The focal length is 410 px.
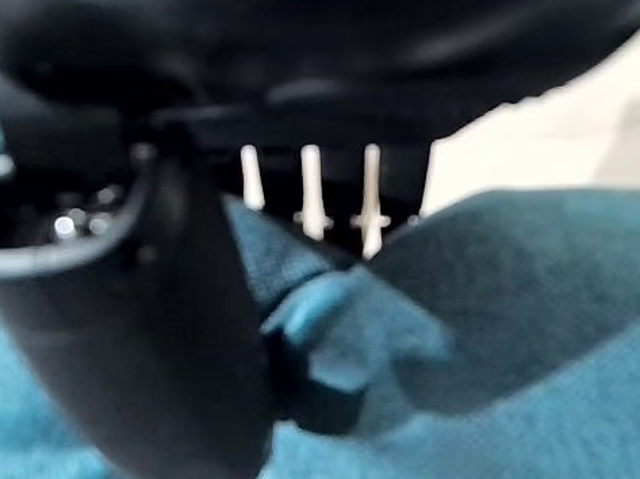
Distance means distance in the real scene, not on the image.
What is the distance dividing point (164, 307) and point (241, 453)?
39 mm

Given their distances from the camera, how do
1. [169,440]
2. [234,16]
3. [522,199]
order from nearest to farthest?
[234,16] < [169,440] < [522,199]

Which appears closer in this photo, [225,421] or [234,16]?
[234,16]

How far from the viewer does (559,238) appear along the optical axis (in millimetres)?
103

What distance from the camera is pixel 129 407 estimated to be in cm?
7.1

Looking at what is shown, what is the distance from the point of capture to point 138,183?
0.200 ft

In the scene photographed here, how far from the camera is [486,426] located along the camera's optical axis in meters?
0.089

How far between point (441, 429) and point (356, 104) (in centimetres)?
7.0

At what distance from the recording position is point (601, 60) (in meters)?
0.062

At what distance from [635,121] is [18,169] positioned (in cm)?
39.0

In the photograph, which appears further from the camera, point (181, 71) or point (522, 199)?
point (522, 199)

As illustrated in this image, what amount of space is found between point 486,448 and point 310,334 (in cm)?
4.5

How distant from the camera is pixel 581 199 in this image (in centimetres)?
10.7

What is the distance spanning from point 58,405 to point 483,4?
0.091 meters

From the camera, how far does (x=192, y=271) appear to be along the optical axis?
0.067 meters

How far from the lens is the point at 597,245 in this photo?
0.104 metres

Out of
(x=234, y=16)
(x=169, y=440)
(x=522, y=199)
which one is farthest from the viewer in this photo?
(x=522, y=199)

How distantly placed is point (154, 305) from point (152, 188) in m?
0.018

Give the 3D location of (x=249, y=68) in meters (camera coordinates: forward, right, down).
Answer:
(0.054, -0.009, -0.023)

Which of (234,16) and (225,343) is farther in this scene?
(225,343)

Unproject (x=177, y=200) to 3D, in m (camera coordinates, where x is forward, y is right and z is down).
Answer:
(0.063, -0.022, -0.006)

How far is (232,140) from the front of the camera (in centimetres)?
6.9

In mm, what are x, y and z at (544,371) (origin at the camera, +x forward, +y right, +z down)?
(93, 52, 30)
